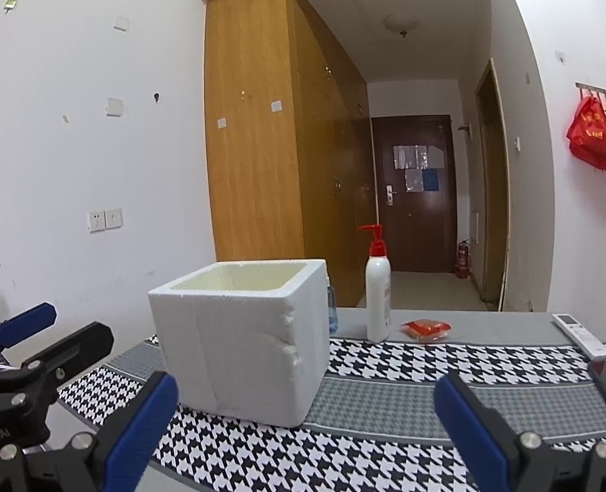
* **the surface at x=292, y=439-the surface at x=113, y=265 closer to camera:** the surface at x=292, y=439
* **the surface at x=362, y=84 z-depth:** 343 cm
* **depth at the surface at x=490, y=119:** 224 cm
